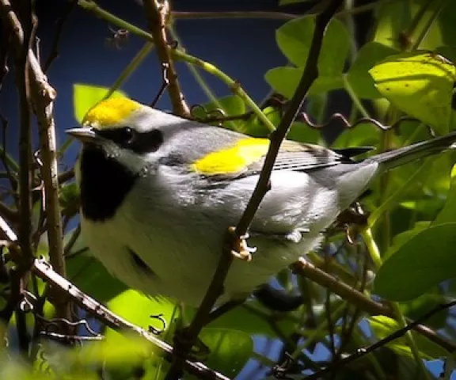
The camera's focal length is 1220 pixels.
Operator: what depth is the green leaf at (418, 86) at
Measure in centimeters. Just the number.
Robot: 36.3
Operator: What's the camera's distance to the spot at (160, 289)? Measure in centimeters. Just the number.
Robot: 37.2
Operator: What's the z-distance of the spot at (51, 163) from the camera? Measure in centimeters. Just the number.
Robot: 35.3
